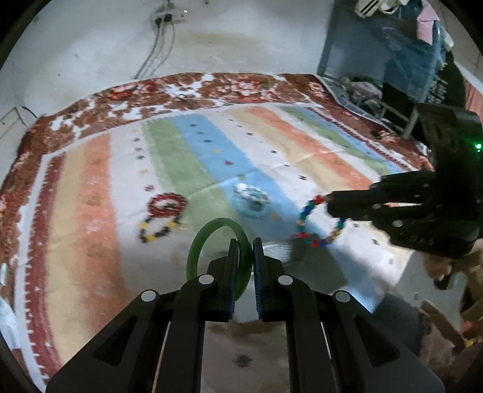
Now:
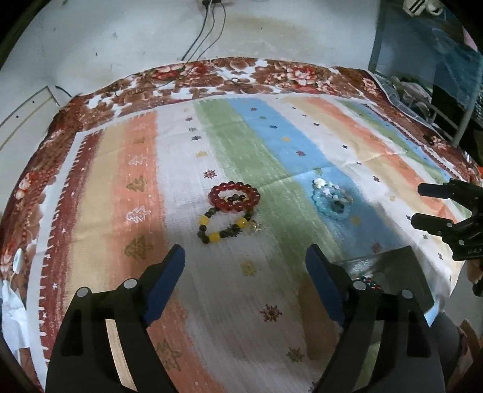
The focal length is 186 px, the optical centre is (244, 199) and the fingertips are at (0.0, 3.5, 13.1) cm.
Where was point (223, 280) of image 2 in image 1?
[157, 269]
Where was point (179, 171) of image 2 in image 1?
[126, 187]
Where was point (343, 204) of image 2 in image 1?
[262, 204]
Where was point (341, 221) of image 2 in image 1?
[259, 218]
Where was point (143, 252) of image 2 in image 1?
[101, 254]
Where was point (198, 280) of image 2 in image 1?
[139, 271]
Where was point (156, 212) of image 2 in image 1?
[109, 222]
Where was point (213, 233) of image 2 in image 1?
[150, 235]
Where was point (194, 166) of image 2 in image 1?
[138, 182]
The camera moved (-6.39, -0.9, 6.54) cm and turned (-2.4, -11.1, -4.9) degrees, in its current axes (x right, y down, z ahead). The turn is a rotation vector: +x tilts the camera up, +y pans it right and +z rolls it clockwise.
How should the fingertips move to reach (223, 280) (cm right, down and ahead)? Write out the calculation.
Same point in image 1: (157, 269)
Lens distortion: too large to triangulate
Depth by eye: about 19.9 cm
Right of the camera: about -2.5 cm
Down from the camera: about 9.3 cm
Offset = (right, down, depth) - fingertips = (-2.5, 9.3, 19.9) - (0.0, 3.5, 13.1) = (-2.5, 5.8, 6.8) cm
Would the fingertips close on that exact spot? no
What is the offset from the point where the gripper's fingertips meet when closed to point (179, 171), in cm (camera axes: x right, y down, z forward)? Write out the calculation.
Same point in image 1: (126, 187)
Lens distortion: too large to triangulate
Depth by eye: about 31.5 cm
Right of the camera: about -11.7 cm
Down from the camera: about -4.9 cm
Offset = (right, down, depth) - fingertips = (-11.7, -4.9, 31.5) - (0.0, 3.5, 13.1) = (-11.7, -8.4, 18.4) cm
Would the fingertips close on that exact spot? no
